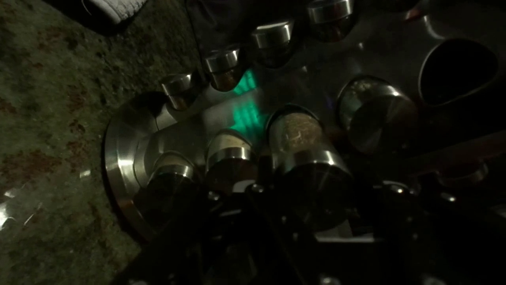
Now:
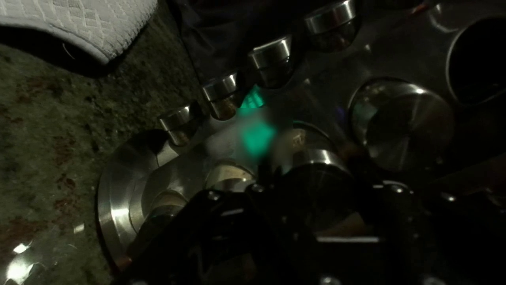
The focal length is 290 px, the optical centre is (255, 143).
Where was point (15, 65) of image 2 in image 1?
[36, 13]
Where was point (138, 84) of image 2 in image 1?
[144, 47]
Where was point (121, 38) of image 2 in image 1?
[134, 1]
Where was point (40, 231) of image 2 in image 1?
[55, 166]
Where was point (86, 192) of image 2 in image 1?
[94, 139]
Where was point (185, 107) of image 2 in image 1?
[187, 75]
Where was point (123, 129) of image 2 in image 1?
[128, 87]
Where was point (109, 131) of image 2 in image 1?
[116, 87]
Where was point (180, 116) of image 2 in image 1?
[182, 83]
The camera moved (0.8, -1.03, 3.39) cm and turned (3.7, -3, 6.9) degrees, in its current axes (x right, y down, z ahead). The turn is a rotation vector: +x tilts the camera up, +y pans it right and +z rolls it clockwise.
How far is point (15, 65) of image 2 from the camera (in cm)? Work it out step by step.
In image 1: (36, 13)
Lens distortion: small
Corrected for the turn = (36, 13) rotated by (-3.7, 3, -6.9) degrees = (52, 64)
Disparity in x = 52 - 15 = 37 px
Pixels from centre = 52 - 255 = -203 px
Depth = (focal length * move right - pixels from centre * move ahead) / disparity = (290 * 0.8 - (-203) * 3.39) / 37 = (232 - (-688.17)) / 37 = 920.17 / 37 = 24.9 cm
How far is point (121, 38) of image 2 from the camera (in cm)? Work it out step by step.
In image 1: (134, 1)
Lens distortion: small
Corrected for the turn = (134, 1) rotated by (-3.7, 3, -6.9) degrees = (140, 40)
Disparity in x = 140 - 121 = 19 px
Pixels from centre = 140 - 255 = -115 px
Depth = (focal length * move right - pixels from centre * move ahead) / disparity = (290 * 0.8 - (-115) * 3.39) / 19 = (232 - (-389.85)) / 19 = 621.85 / 19 = 32.7 cm
